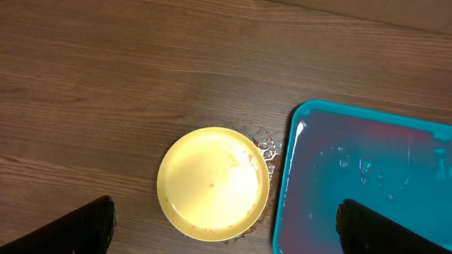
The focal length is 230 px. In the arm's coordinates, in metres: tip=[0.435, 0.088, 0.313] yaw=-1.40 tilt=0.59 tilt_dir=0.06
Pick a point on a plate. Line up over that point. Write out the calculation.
Plate: at (214, 181)
Spot straight below the gripper: (214, 169)
Offset right in the picture ≈ 0.000 m
Offset up in the picture ≈ -0.021 m
Picture right, in the arm's axes = (cos(yaw), sin(yaw)) = (cos(-1.40), sin(-1.40)) = (0.170, -0.985)
Picture up, in the arm's axes = (-sin(yaw), cos(yaw)) = (0.985, 0.170)
Move = offset right × picture right + offset up × picture up = 0.000 × (0.170, -0.985) + (-0.021) × (0.985, 0.170) = (-0.021, -0.004) m
New position = tip + move = (0.435, 0.088) + (-0.021, -0.004) = (0.414, 0.084) m
Distance to move = √((-0.021)² + (-0.004)²) = 0.021 m
Lined up before the move (within 0.02 m)? 0.021 ≥ 0.02, so no
